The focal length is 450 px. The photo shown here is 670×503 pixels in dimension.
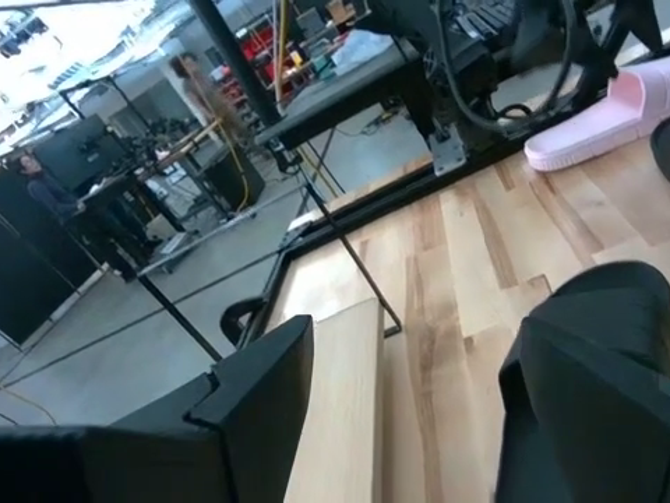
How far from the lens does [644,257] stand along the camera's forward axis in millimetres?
353

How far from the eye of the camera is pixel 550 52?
436 mm

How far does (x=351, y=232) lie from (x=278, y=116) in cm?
49.7

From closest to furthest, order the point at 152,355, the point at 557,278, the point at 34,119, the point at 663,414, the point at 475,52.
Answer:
1. the point at 663,414
2. the point at 557,278
3. the point at 475,52
4. the point at 152,355
5. the point at 34,119

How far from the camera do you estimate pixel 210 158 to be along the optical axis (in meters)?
4.68

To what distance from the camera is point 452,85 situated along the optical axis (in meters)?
0.58

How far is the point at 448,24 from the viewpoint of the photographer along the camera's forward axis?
1.931ft

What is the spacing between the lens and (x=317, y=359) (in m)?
0.42

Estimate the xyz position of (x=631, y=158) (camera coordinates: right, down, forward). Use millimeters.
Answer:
(324, -102, 465)

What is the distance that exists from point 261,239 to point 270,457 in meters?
3.90

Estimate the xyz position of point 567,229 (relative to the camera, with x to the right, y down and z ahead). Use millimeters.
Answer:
(235, -22, 437)

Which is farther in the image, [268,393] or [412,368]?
[412,368]

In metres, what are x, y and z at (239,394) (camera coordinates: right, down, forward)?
(-0.014, 0.021, 0.068)

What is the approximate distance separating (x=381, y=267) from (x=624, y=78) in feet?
1.18

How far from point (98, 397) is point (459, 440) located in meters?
3.37

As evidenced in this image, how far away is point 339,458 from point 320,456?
0.02 m

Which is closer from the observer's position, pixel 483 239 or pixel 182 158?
pixel 483 239

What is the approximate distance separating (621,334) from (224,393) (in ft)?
0.82

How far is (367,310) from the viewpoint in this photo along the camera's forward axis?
439 mm

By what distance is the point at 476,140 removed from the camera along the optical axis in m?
0.64

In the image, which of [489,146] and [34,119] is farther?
[34,119]

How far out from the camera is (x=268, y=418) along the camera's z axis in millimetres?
75

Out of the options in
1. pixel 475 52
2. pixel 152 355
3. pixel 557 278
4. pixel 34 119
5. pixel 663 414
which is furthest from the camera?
pixel 34 119
